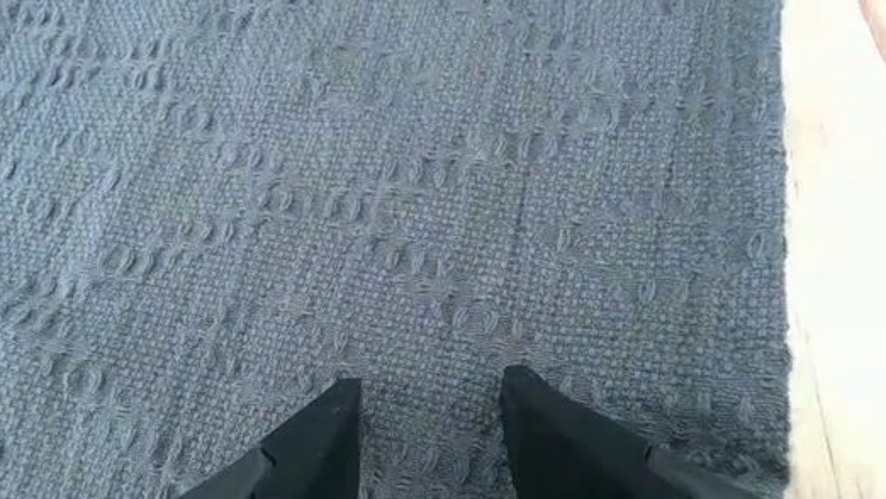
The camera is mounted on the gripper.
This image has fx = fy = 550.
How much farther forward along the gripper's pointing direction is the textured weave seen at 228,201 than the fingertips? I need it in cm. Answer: approx. 4.0 centimeters
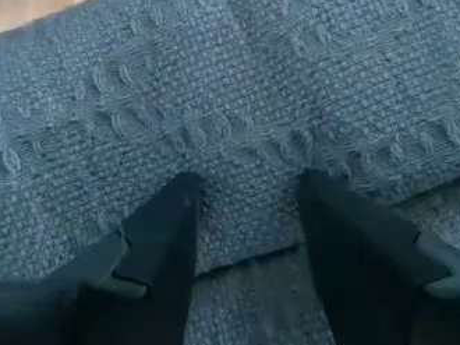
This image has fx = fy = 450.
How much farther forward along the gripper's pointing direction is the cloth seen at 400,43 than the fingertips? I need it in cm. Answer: approx. 1.3 centimeters
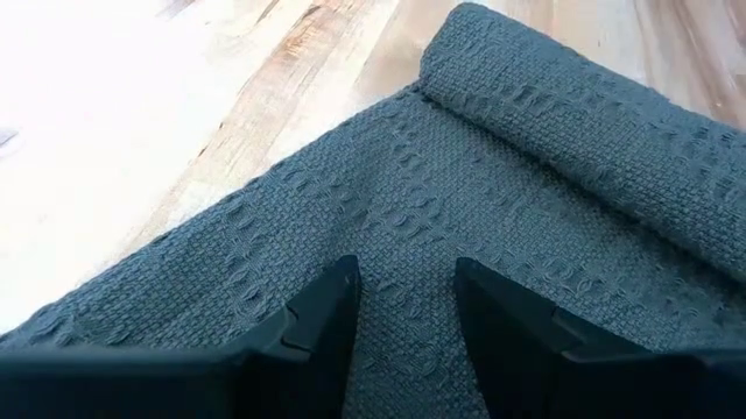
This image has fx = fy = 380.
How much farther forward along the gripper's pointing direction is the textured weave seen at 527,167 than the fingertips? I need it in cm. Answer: approx. 4.7 centimeters
